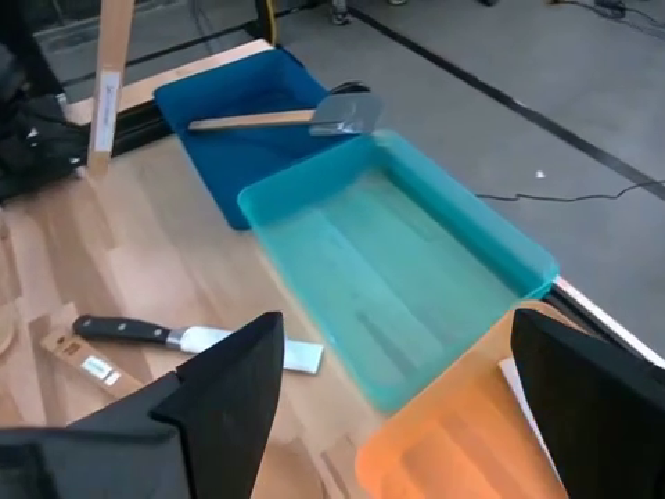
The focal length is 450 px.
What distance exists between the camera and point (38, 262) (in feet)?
1.68

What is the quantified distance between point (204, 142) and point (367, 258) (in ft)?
1.02

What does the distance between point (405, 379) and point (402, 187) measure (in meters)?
0.23

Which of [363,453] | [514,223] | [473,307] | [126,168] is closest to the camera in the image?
[363,453]

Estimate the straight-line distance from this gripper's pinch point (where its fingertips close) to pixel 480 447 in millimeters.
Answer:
274

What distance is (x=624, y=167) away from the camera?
5.533 ft

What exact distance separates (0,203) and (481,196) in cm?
145.9

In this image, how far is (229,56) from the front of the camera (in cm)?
75.5

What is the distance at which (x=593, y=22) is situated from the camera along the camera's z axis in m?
2.46

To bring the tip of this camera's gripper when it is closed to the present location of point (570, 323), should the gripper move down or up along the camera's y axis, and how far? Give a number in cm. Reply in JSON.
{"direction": "down", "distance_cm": 3.5}

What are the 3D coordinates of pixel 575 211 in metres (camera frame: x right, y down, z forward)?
(0.882, -0.138, 1.563)

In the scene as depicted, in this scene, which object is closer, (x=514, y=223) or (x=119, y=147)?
(x=119, y=147)

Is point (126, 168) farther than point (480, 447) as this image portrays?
Yes

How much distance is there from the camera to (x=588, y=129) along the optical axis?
1853mm

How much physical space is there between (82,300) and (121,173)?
0.20m

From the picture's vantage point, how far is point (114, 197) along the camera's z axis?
573 mm

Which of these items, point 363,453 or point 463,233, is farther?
point 463,233

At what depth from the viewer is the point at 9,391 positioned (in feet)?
1.35

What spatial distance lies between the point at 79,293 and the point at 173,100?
0.945ft

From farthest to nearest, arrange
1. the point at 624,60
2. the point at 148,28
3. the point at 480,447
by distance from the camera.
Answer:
the point at 148,28, the point at 624,60, the point at 480,447

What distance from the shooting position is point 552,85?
2.10 meters

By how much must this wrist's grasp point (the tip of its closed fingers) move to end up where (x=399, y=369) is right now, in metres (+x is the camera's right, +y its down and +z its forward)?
(0.040, 0.084, 0.272)

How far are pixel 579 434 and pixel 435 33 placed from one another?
2.84m

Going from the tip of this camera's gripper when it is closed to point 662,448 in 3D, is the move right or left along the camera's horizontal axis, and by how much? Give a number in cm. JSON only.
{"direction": "right", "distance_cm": 2.7}

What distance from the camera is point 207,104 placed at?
0.65 metres

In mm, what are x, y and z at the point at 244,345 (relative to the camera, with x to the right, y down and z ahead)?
(-16, 18, 85)

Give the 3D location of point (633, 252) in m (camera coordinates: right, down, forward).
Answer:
(1.004, 0.012, 1.419)
